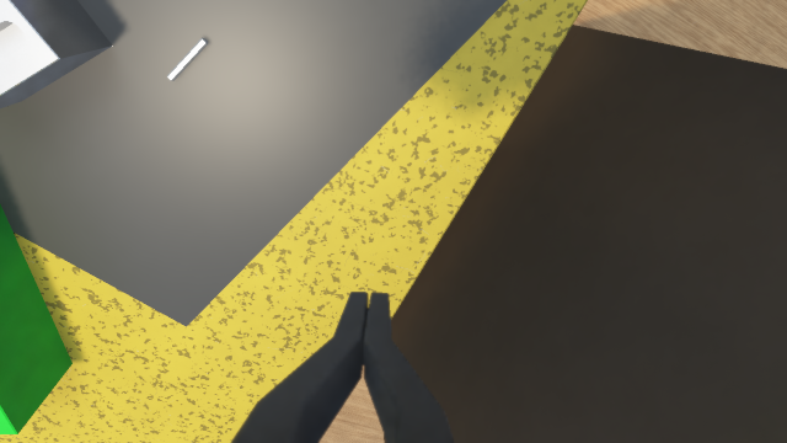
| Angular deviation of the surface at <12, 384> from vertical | 0° |
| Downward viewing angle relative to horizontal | 60° |
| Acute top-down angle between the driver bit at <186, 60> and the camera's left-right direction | 40° |
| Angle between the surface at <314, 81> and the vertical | 90° |
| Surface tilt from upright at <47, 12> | 0° |
